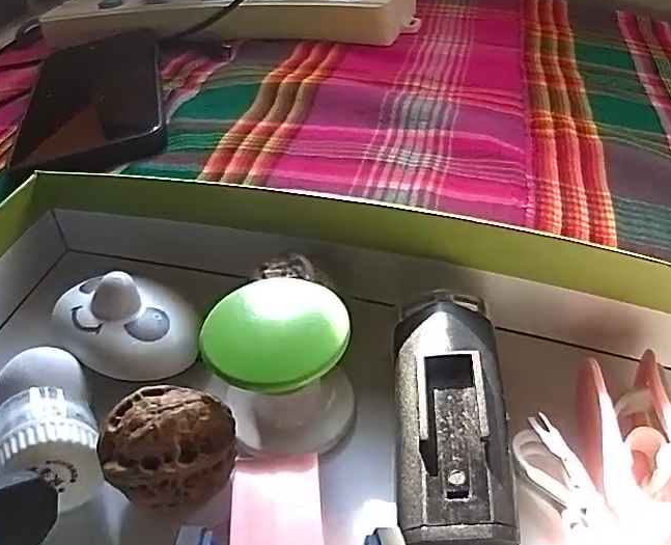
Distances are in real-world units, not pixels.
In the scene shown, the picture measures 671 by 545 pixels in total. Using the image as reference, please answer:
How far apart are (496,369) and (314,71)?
0.738 ft

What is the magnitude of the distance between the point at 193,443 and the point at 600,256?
0.11 meters

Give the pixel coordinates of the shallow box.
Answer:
[348, 218]

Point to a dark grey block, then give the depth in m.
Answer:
(455, 435), 0.129 m

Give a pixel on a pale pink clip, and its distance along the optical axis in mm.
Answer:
[645, 442], 130 mm

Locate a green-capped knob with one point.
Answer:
(278, 332)

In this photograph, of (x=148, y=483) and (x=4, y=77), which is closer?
(x=148, y=483)

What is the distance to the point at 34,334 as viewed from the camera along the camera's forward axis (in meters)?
0.19

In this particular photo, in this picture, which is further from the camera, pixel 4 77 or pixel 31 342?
pixel 4 77

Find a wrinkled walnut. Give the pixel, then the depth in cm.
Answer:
(168,445), 12.6 cm

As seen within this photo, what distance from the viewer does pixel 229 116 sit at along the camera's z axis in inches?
11.38

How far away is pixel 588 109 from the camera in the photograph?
289mm

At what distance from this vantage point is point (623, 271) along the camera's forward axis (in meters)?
0.15

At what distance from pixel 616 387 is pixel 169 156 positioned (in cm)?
19.8

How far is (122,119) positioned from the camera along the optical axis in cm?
28.0

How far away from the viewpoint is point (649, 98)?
0.30m

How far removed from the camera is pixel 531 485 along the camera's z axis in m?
0.14

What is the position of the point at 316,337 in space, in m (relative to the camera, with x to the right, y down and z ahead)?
(-0.004, 0.014, 0.138)

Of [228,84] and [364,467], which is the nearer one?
[364,467]

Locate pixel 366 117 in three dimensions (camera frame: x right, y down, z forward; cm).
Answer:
(1.4, -6.8, 27.6)

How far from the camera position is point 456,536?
114mm

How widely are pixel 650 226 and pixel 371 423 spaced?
0.14m
